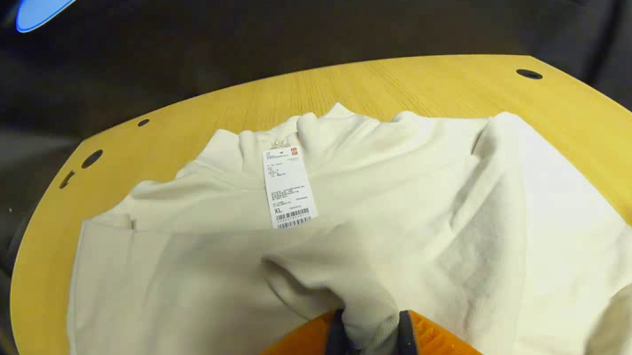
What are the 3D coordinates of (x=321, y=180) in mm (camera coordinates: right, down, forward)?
(5, 3, 240)

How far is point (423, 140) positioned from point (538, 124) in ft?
0.518

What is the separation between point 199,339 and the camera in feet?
0.453

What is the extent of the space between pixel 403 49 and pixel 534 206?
427mm

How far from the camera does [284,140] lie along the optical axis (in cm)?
29.3

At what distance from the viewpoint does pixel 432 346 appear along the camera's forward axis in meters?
0.088

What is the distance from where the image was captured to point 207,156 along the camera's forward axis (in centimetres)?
29.9

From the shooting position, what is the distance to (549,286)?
0.110 metres

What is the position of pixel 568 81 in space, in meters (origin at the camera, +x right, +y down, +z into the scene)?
(0.442, -0.216, 0.339)

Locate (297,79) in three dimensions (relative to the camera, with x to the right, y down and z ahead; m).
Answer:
(-0.037, -0.191, 0.467)

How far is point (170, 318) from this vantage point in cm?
15.2

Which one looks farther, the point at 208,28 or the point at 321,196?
the point at 208,28

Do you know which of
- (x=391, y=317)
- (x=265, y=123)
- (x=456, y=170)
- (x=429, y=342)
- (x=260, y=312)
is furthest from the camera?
(x=265, y=123)

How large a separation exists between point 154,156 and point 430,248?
376 millimetres

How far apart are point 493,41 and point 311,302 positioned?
586 millimetres

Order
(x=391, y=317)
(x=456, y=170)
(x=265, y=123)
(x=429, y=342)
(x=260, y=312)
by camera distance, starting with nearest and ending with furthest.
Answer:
(x=429, y=342)
(x=391, y=317)
(x=260, y=312)
(x=456, y=170)
(x=265, y=123)

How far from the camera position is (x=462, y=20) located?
0.390 m

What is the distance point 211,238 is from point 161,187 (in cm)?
9.9

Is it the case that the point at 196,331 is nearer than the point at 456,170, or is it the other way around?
the point at 196,331

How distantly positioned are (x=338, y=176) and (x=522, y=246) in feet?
0.514

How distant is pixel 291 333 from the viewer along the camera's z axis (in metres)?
0.109

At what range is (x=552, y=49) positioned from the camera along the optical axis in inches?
15.69

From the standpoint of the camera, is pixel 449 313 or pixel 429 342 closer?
pixel 429 342
